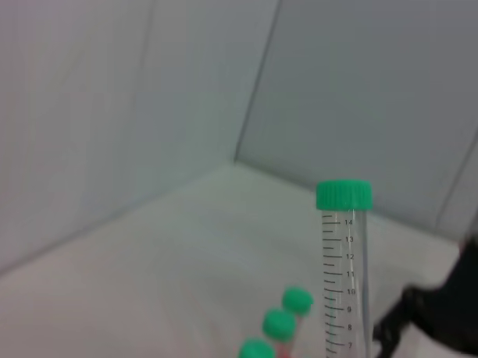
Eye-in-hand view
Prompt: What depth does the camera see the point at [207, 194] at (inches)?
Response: 31.1 inches

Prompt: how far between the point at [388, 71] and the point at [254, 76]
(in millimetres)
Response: 225 millimetres

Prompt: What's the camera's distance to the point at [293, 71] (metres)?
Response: 0.855 metres

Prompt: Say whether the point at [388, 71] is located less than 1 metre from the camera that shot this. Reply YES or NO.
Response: YES

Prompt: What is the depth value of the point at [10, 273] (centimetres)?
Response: 46.6 centimetres

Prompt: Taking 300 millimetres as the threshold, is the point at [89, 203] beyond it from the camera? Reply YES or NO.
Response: YES

